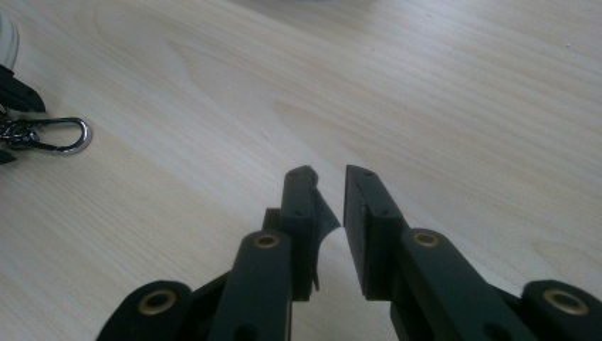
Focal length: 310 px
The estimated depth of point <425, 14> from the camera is 8 in.
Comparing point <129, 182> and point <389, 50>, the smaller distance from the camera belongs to point <129, 182>.
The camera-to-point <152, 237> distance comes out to 6 in.
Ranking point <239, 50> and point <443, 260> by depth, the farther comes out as point <239, 50>.
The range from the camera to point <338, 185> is 6 in.
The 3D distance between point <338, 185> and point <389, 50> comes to 4 in.
